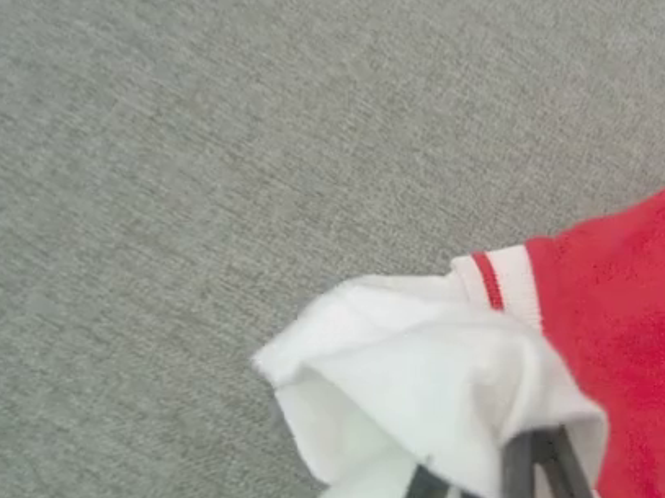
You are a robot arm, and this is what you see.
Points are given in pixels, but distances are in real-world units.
> dist the spot at (x=600, y=219) to the spot at (x=592, y=5)? Roughly is fine.
Approximately 4 inches.
> In this image, is the spot at (x=664, y=232) over 4.7 inches away from the camera? Answer yes or no.
yes
> Tell me the distance from the viewpoint to the spot at (x=595, y=312). Roughly is fine.
7 inches, roughly.
> how far apart the spot at (x=74, y=250) and the spot at (x=595, y=111)
Roughly is fine.
Straight line: 6 inches.
